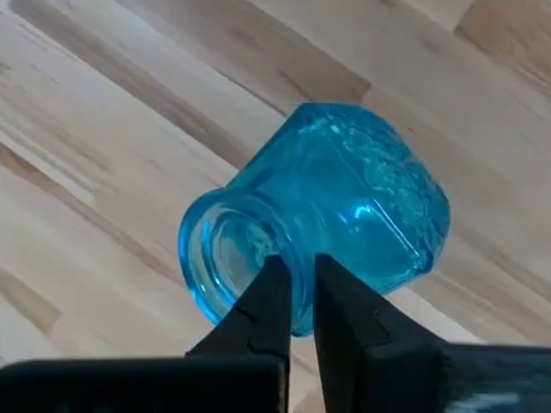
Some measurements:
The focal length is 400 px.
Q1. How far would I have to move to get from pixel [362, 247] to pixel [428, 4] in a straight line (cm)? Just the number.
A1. 16.3

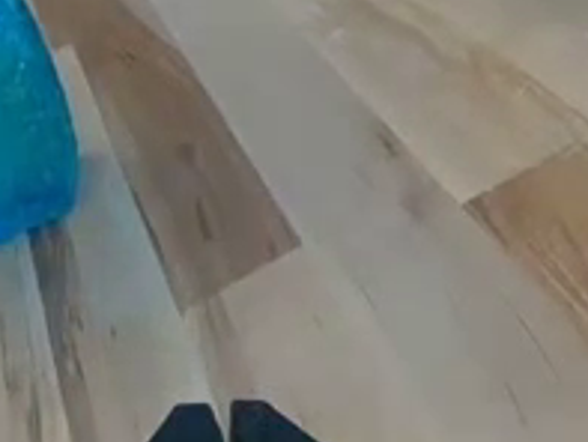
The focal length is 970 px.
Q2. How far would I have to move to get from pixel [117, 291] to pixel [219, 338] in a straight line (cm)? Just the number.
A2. 5.2

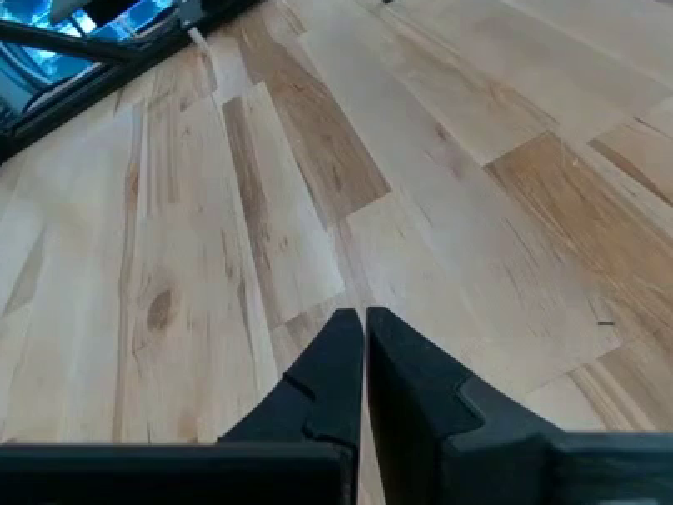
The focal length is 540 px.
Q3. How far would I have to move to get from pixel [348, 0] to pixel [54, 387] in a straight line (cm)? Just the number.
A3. 41.6

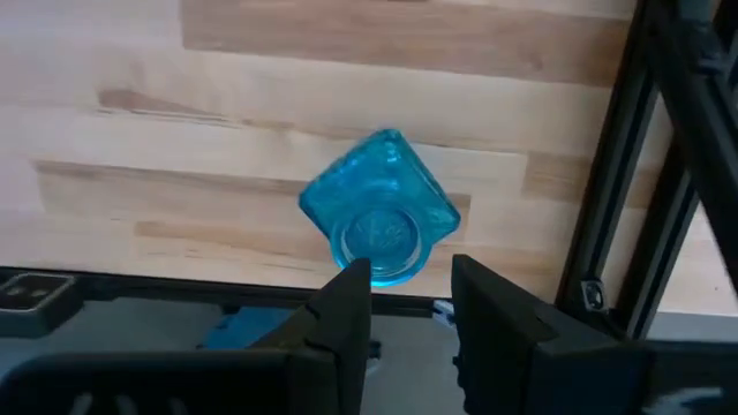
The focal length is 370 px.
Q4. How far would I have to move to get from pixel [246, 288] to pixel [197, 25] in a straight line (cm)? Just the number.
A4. 20.4

